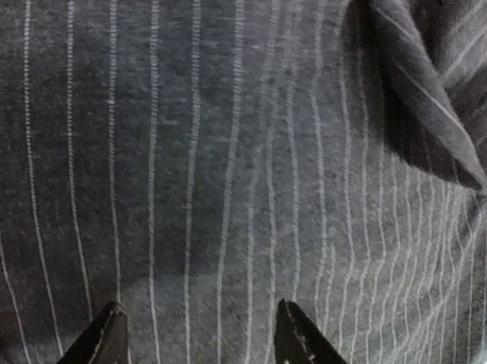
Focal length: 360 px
> What horizontal-and-vertical displacement aligns the gripper with the cloth at pixel (x=190, y=105)? Round it. Tell me briefly.
0 cm left and 5 cm up to line up with the cloth at pixel (x=190, y=105).
> Is the cloth at pixel (x=190, y=105) beyond where the jaws end up after a 6 cm advance along their pointing direction? Return a boolean.
false
